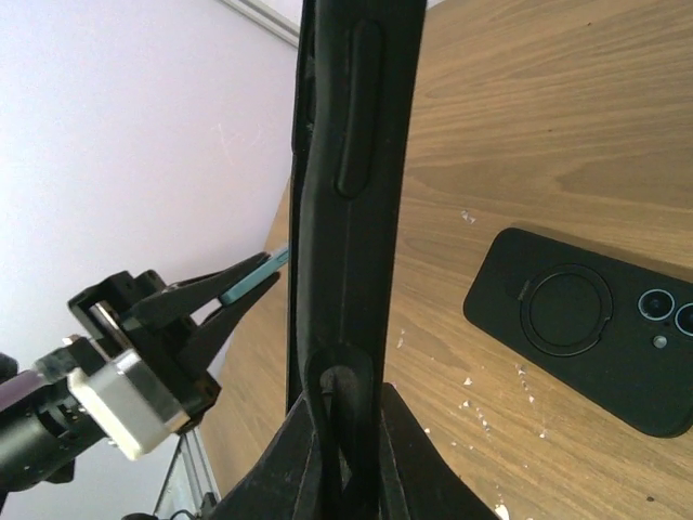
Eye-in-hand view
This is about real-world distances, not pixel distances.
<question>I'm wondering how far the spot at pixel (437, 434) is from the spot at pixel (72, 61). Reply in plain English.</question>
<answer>A string stretched from the spot at pixel (72, 61) to the spot at pixel (437, 434) would measure 71.4 centimeters.</answer>
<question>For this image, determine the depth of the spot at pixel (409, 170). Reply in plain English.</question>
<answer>The depth of the spot at pixel (409, 170) is 44.7 centimeters.</answer>
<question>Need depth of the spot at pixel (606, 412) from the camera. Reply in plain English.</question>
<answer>In this image, the depth of the spot at pixel (606, 412) is roughly 22.4 centimeters.</answer>
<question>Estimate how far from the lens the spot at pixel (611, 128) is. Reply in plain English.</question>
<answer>The estimated depth of the spot at pixel (611, 128) from the camera is 27.1 centimeters.</answer>
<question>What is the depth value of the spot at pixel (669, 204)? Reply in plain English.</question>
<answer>From the viewpoint of this photo, the spot at pixel (669, 204) is 23.0 centimeters away.</answer>
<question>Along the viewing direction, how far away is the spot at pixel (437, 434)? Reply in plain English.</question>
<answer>Relative to the camera, the spot at pixel (437, 434) sits at a depth of 31.2 centimeters.</answer>
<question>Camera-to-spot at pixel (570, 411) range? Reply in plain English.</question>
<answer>The spot at pixel (570, 411) lies at roughly 24.0 centimeters from the camera.</answer>
